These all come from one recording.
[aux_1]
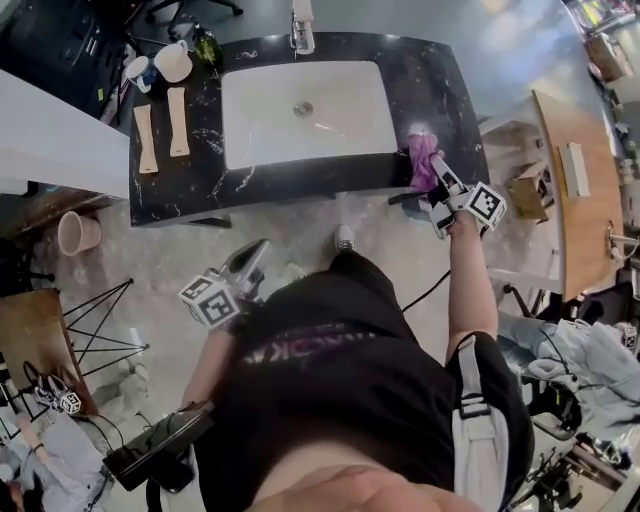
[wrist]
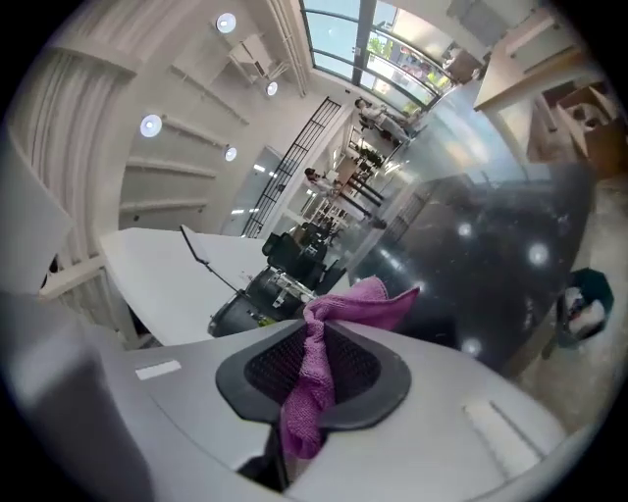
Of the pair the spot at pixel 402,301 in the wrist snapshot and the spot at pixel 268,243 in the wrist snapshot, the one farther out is the spot at pixel 268,243 in the wrist snapshot.
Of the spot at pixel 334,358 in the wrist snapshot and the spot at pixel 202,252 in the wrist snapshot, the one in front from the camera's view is the spot at pixel 334,358 in the wrist snapshot.
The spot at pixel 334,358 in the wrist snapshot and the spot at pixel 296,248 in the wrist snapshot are 1728mm apart.
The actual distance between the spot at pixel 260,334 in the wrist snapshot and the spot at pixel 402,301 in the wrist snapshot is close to 115mm.
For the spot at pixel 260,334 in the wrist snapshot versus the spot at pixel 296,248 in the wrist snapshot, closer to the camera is the spot at pixel 260,334 in the wrist snapshot.
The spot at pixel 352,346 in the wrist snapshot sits 73mm from the camera.
